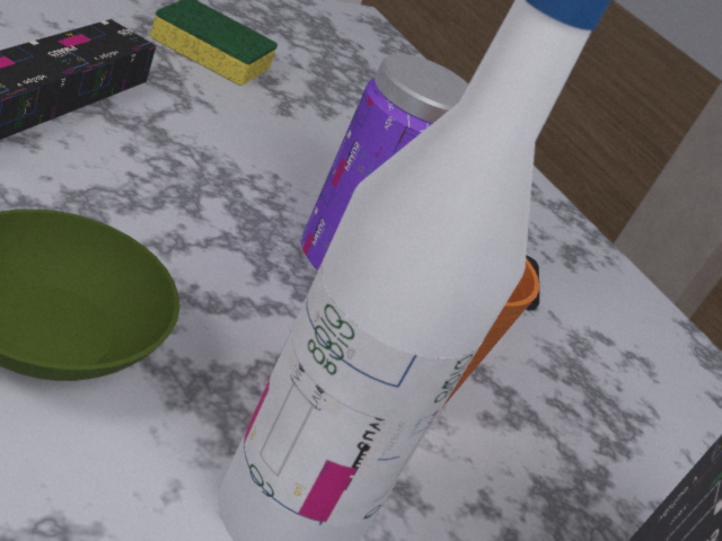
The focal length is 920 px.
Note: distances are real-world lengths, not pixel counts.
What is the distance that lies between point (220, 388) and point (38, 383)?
99 millimetres

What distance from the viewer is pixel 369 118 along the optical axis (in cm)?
58.6

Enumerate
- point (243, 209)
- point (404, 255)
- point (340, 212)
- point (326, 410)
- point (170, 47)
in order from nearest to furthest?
point (404, 255), point (326, 410), point (340, 212), point (243, 209), point (170, 47)

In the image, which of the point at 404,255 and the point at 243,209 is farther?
the point at 243,209

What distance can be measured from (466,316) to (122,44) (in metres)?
0.48

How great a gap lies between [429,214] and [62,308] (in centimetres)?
26.9

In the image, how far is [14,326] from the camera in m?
0.50

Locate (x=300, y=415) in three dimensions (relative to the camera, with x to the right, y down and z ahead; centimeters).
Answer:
(-2.6, 6.2, 39.5)

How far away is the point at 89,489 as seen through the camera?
43.8cm

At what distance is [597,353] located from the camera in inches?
27.86

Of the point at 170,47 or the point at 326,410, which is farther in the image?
the point at 170,47

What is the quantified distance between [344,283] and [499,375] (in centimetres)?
29.9

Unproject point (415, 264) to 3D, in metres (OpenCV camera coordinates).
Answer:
(0.020, -0.002, 0.341)

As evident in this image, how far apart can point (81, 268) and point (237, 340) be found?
10.1cm

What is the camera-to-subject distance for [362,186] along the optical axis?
367 millimetres

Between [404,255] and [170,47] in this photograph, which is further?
[170,47]

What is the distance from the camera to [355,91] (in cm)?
92.1

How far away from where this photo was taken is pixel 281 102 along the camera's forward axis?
2.756 ft

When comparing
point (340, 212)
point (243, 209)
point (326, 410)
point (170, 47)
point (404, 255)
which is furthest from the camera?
point (170, 47)

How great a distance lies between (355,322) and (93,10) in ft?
1.95

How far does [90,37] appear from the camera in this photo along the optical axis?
71.9cm

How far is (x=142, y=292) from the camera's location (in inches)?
20.94

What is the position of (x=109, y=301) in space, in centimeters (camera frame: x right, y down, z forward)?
(-14.5, 1.8, 53.4)
